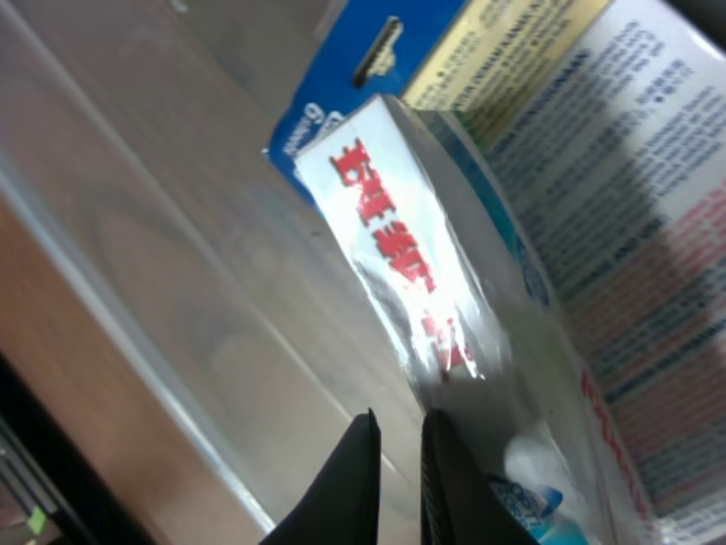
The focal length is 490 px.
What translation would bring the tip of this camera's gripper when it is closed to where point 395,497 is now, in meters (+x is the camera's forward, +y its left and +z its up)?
(0.114, -0.007, -0.061)

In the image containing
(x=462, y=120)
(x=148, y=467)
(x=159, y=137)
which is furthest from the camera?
(x=148, y=467)

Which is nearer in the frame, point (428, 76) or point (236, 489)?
point (428, 76)

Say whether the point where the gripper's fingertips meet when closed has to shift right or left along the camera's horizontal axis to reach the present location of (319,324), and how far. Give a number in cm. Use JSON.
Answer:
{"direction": "left", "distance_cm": 2.5}

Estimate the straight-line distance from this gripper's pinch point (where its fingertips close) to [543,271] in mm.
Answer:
55

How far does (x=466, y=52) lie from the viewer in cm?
11.9

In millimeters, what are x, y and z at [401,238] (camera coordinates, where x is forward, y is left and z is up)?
(91, -7, 6)

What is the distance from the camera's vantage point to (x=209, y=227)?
0.23m

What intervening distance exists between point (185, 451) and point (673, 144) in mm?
271

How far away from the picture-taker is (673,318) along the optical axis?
0.11 metres

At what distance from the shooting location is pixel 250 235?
21.5 centimetres

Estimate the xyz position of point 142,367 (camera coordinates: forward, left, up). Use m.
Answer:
(0.277, 0.119, -0.052)

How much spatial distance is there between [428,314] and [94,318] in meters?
0.26

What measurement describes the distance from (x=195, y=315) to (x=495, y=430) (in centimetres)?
18.9

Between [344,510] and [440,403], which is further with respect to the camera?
[440,403]

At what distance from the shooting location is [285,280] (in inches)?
8.29

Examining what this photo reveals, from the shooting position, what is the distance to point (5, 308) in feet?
1.10

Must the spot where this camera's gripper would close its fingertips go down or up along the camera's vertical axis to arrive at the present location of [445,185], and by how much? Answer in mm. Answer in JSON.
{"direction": "up", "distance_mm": 51}

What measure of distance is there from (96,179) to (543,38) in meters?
0.23

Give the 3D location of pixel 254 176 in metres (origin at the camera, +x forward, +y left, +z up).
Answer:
(0.206, 0.044, 0.040)

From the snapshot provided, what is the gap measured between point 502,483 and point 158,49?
218 mm

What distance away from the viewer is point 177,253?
24.1cm

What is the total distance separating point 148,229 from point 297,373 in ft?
0.34

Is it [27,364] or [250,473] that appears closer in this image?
[250,473]

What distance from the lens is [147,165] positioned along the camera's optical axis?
0.780 feet

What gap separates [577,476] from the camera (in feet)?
0.29

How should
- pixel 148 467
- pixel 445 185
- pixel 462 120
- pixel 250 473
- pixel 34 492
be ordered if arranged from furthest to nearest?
1. pixel 34 492
2. pixel 148 467
3. pixel 250 473
4. pixel 462 120
5. pixel 445 185
